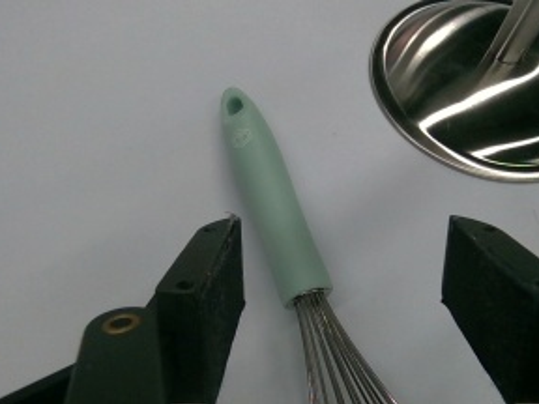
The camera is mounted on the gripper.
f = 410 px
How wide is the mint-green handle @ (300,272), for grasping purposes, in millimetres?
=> 22 millimetres
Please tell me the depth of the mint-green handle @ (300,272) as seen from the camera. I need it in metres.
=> 0.163 metres
